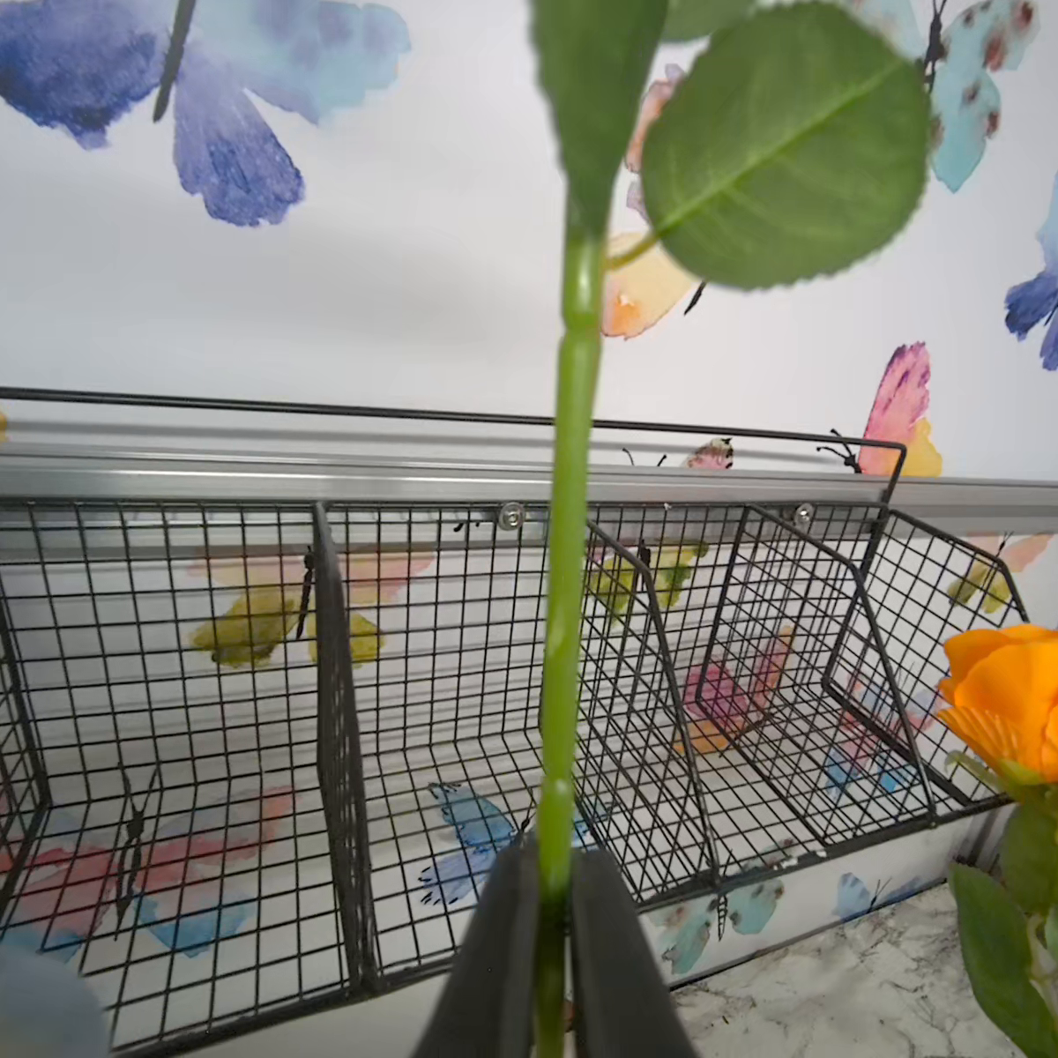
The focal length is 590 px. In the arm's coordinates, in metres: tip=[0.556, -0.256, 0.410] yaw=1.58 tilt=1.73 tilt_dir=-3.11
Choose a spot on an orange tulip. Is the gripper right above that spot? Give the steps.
Orange tulip: pixel (1039, 696)
Spot straight below the gripper: (551, 874)
Offset right in the image ≈ 0.187 m
Offset up in the image ≈ 0.117 m
Image right, in the arm's axes = (cos(yaw), sin(yaw)) = (cos(1.58), sin(1.58)) = (-0.009, 1.000)
Image up, in the arm's axes = (-sin(yaw), cos(yaw)) = (-1.000, -0.009)
Move = offset right · image right + offset up · image up = 0.187 · (-0.009, 1.000) + 0.117 · (-1.000, -0.009) = (-0.119, 0.186) m
Goal = tip + move = (0.556, -0.256) + (-0.119, 0.186) = (0.437, -0.070) m
Length of the move = √((-0.119)² + 0.186²) = 0.221 m
Lined up (within 0.02 m)? 0.221 ≥ 0.02, so no
